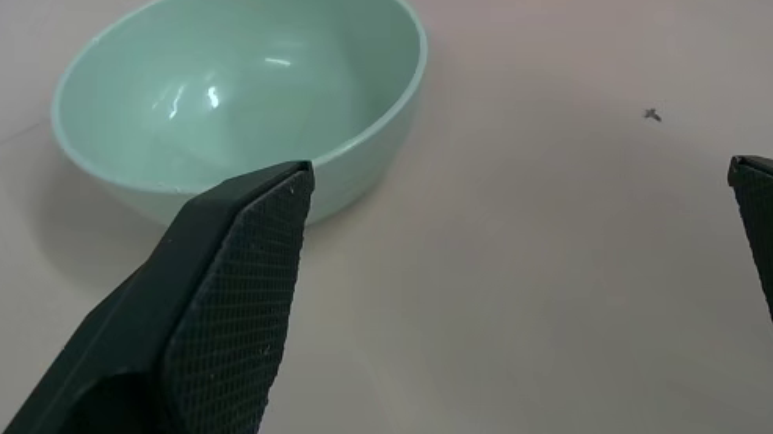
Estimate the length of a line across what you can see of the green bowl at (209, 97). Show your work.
Real span ≈ 13.9 cm
Edges: (53, 99), (417, 95)
Span in pixels = sqrt((417 - 53)^2 + (99 - 95)^2) = 364 px
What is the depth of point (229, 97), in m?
0.30
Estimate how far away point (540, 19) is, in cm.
35.7
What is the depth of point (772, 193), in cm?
9.0
